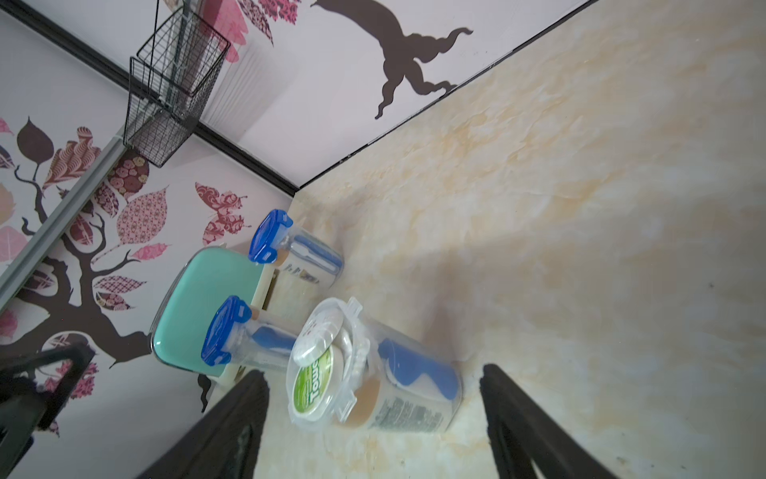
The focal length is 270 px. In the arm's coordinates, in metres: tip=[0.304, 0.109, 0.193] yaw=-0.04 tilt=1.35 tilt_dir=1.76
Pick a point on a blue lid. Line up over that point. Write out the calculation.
Blue lid: at (261, 253)
Spot straight below the gripper: (561, 453)
Gap right in the picture ~ -0.270 m
Gap up in the picture ~ 0.234 m
Picture right, in the arm's axes = (cos(yaw), sin(yaw)) = (cos(-0.04), sin(-0.04)) = (0.999, -0.040)
Picture up, in the arm's axes = (-sin(yaw), cos(yaw)) = (0.040, 0.999)
Move = gap right * picture right + gap up * picture up = -0.270 * (0.999, -0.040) + 0.234 * (0.040, 0.999) = (-0.260, 0.245) m
Goal = tip + move = (0.304, 0.109) + (-0.260, 0.245) = (0.044, 0.354) m
Distance to move = sqrt((-0.260)**2 + 0.245**2) = 0.357 m
Lined up to begin with (within 0.02 m)? 0.357 >= 0.02, so no
